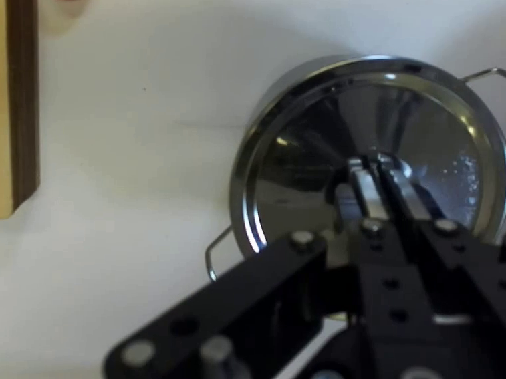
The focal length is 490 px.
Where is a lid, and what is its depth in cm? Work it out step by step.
Position in the image: (365, 105)
Edge pixels: (235, 159), (504, 143)
Apparent size = √((504 - 235)² + (159 - 143)²) = 269 px
Physical size ≈ 10.1 cm
Depth = focal length × physical size / apparent size = 490 × 10.1 / 269 = 18.4 cm
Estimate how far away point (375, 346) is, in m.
0.08
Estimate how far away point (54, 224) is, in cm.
24.3
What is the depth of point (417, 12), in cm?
22.4
